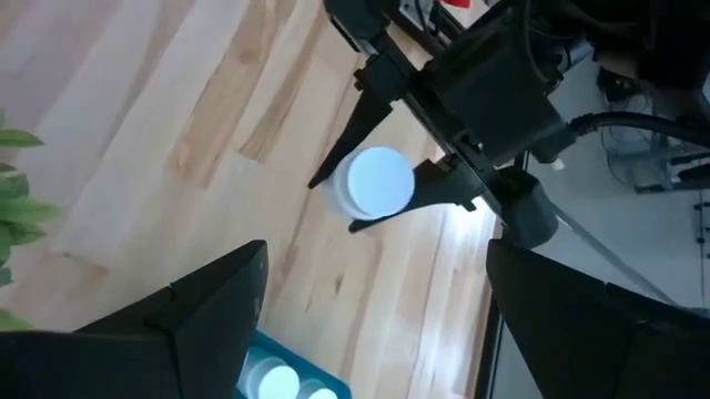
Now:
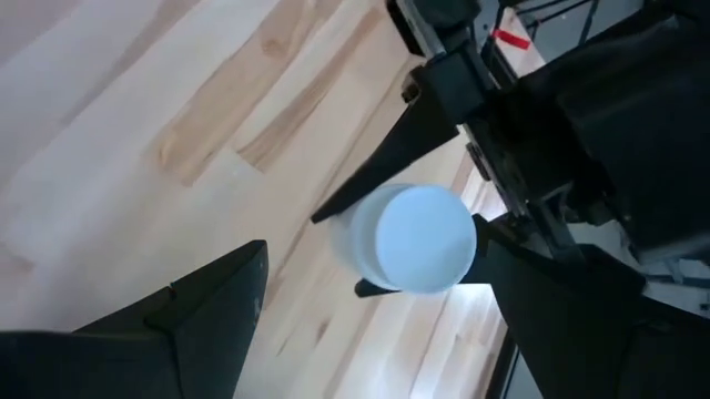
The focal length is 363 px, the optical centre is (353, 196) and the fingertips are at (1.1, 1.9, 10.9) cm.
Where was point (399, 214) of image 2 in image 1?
[362, 169]
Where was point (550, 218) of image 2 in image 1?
[468, 151]
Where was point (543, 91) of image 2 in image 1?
[436, 72]
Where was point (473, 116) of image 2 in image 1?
[406, 92]
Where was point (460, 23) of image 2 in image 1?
[380, 32]
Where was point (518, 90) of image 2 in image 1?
[425, 72]
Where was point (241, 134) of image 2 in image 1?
[238, 135]
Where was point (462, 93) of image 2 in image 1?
[390, 80]
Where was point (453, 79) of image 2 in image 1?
[383, 71]
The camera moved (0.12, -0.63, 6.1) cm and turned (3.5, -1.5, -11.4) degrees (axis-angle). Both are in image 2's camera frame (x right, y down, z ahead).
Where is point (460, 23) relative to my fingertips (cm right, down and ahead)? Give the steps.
Same point in image 1: (380, 32)
Lens distortion: small
Without the rotation = (380, 32) rotated by (-3.5, 1.5, 11.4) degrees = (418, 67)
Disparity in y = 67 - 23 = 44 px
Pixels from centre = 67 - 196 = -129 px
Depth = (focal length · move down - pixels from centre · move ahead) / disparity = (363 · (-0.63) - (-129) · 6.1) / 44 = (-228.69 - (-786.9)) / 44 = 558.21 / 44 = 12.7 cm
Right of the camera = (x - centre x) · depth / focal length = (460 - 353) · 12.7 / 363 = 3.7 cm
Down from the camera = (y - centre y) · depth / focal length = (23 - 196) · 12.7 / 363 = -6.1 cm
From the fingertips = (right, down, depth) - fingertips = (3.7, -6.1, 12.7) - (1.1, 1.9, 10.9) = (2.6, -8.0, 1.8) cm
Is that point where the fingertips would close? no
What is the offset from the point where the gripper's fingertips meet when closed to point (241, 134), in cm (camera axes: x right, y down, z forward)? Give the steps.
Same point in image 1: (238, 135)
Lens distortion: small
Without the rotation = (238, 135) rotated by (-3.5, 1.5, 11.4) degrees = (261, 138)
Disparity in x = 261 - 241 = 20 px
Pixels from centre = 261 - 353 = -92 px
Depth = (focal length · move right - pixels from centre · move ahead) / disparity = (363 · 0.12 - (-92) · 6.1) / 20 = (43.56 - (-561.2)) / 20 = 604.76 / 20 = 30.2 cm
Right of the camera = (x - centre x) · depth / focal length = (241 - 353) · 30.2 / 363 = -9.3 cm
Down from the camera = (y - centre y) · depth / focal length = (134 - 196) · 30.2 / 363 = -5.2 cm
From the fingertips = (right, down, depth) - fingertips = (-9.3, -5.2, 30.2) - (1.1, 1.9, 10.9) = (-10.4, -7.1, 19.3) cm
Is that point where the fingertips would close? no
